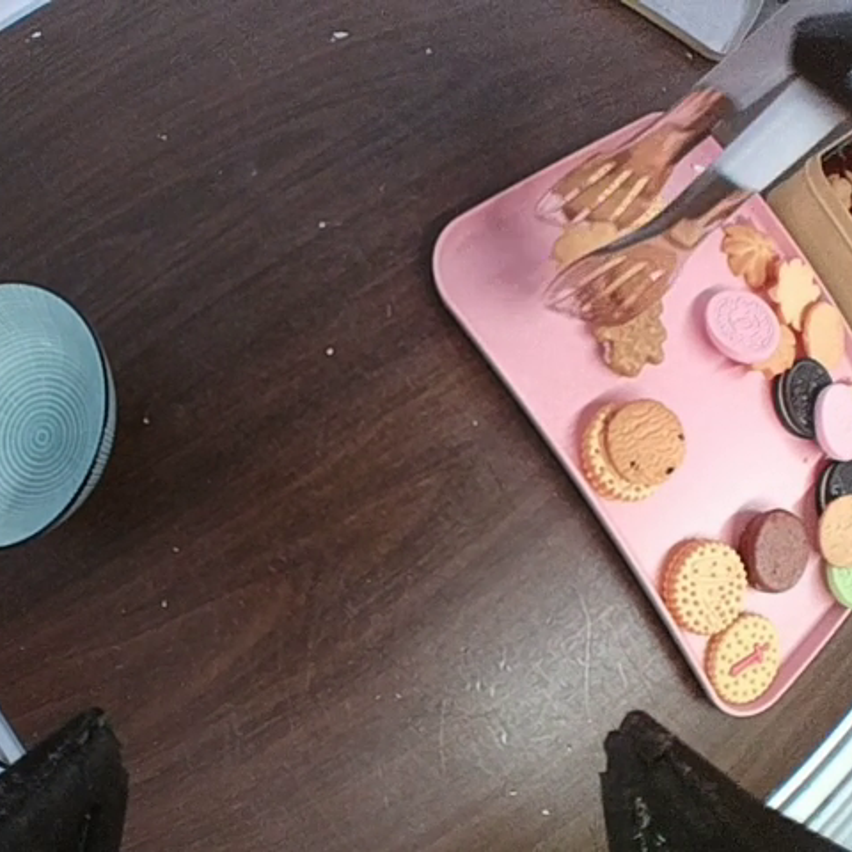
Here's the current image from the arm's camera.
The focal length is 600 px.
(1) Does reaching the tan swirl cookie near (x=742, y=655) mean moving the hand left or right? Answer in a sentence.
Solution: The lateral correction needed for the tan swirl cookie near (x=742, y=655) is to the right.
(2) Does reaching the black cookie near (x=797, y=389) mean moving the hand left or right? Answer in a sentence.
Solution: The lateral correction needed for the black cookie near (x=797, y=389) is to the right.
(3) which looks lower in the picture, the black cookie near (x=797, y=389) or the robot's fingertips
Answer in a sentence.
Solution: The robot's fingertips are lower in the picture.
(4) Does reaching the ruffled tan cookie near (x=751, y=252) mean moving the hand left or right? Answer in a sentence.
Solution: The lateral correction needed for the ruffled tan cookie near (x=751, y=252) is to the right.
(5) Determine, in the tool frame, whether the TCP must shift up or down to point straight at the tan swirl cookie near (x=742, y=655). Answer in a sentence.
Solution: In the gripper frame, pointing straight at the tan swirl cookie near (x=742, y=655) requires the gripper to move down.
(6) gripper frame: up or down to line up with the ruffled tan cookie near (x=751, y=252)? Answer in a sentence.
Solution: In gripper coordinates, the vertical direction toward the ruffled tan cookie near (x=751, y=252) is up.
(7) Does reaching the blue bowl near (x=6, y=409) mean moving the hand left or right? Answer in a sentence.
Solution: The lateral correction needed for the blue bowl is to the left.
